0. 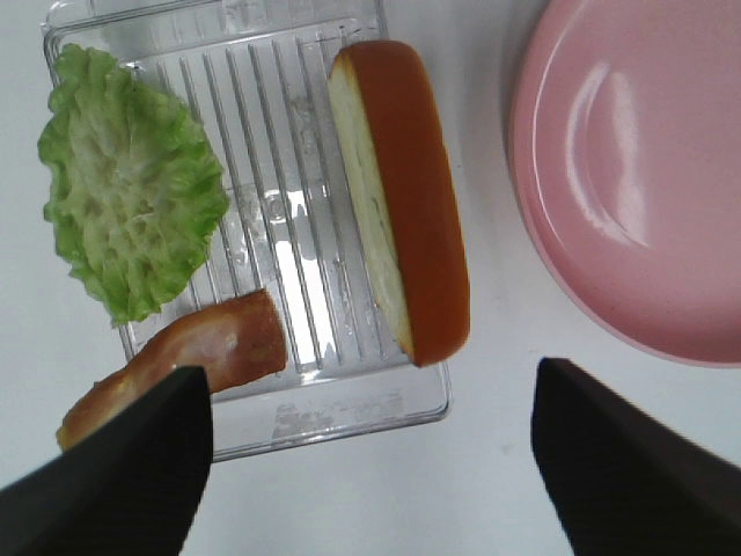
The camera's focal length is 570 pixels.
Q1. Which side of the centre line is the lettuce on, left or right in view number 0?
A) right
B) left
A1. B

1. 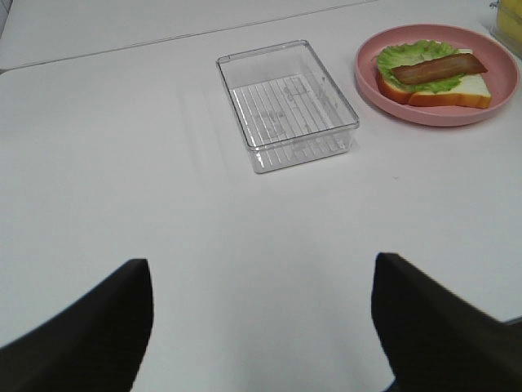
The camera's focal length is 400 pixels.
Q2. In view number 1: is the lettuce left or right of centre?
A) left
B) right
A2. B

